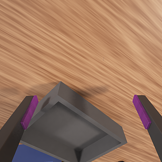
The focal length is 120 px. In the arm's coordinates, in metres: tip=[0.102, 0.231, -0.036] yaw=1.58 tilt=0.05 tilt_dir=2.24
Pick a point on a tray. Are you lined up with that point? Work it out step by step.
Tray: pixel (71, 128)
Spot straight below the gripper: (84, 85)
Error right in the image ≈ -0.016 m
Error up in the image ≈ -0.060 m
Image right, in the arm's axes = (cos(yaw), sin(yaw)) = (cos(1.58), sin(1.58)) = (-0.009, 1.000)
Image up, in the arm's axes = (-sin(yaw), cos(yaw)) = (-1.000, -0.009)
Move = error right × image right + error up × image up = -0.016 × (-0.009, 1.000) + (-0.060) × (-1.000, -0.009) = (0.060, -0.015) m
Goal = tip + move = (0.102, 0.231) + (0.060, -0.015) = (0.162, 0.216) m
Distance to move = √(0.060² + (-0.015)²) = 0.062 m
Lined up (within 0.02 m)? 0.062 ≥ 0.02, so no
